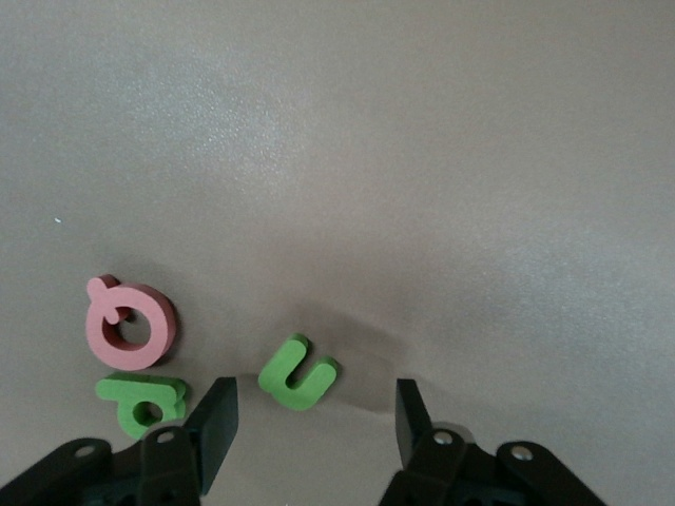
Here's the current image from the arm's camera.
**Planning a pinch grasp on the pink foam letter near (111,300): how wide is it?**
about 3.3 centimetres

